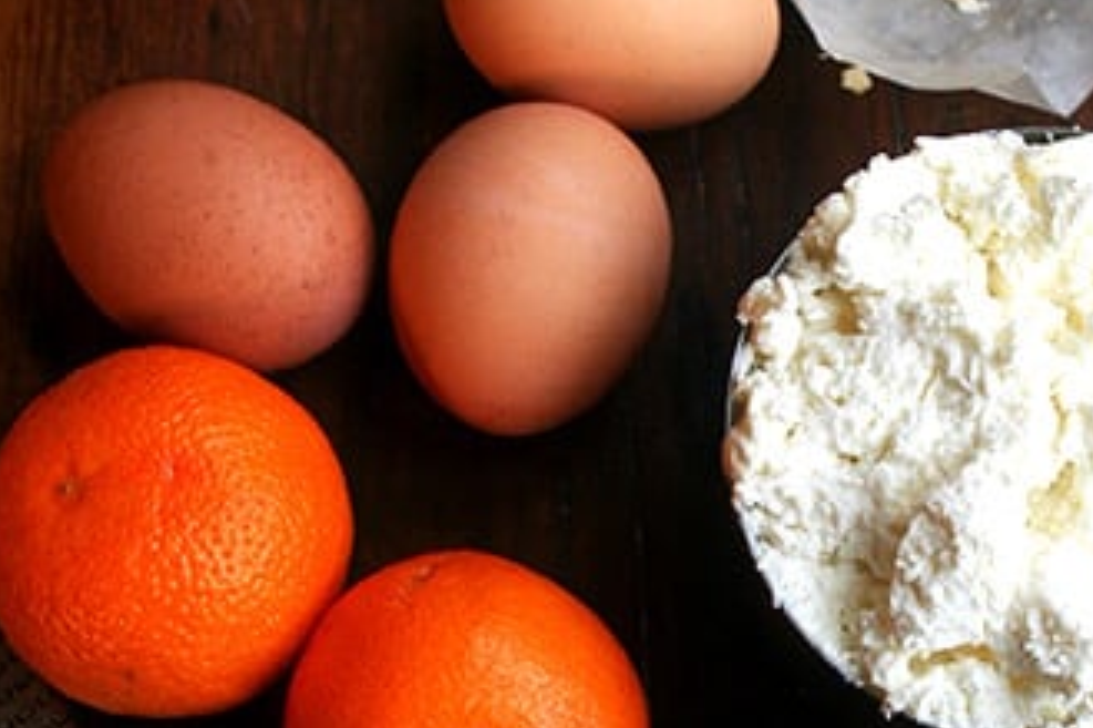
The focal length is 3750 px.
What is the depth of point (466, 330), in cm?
60.2
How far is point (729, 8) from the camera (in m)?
0.62
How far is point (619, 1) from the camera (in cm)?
61.4
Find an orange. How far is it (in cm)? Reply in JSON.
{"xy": [161, 533], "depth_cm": 57.8}
